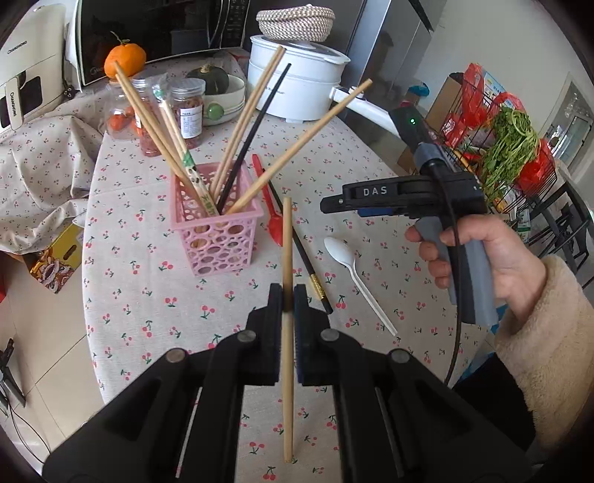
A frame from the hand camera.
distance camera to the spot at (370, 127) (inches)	36.5
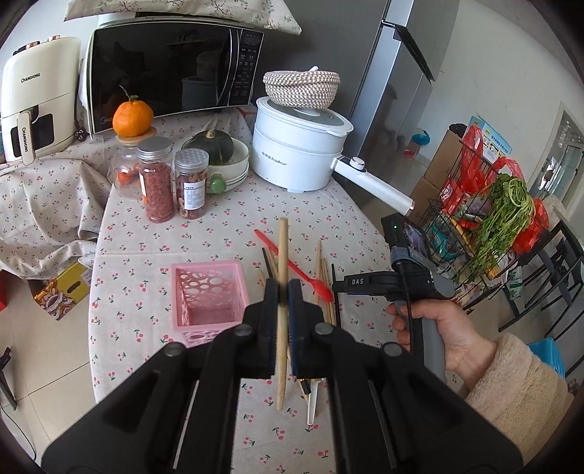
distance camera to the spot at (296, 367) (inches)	2.7
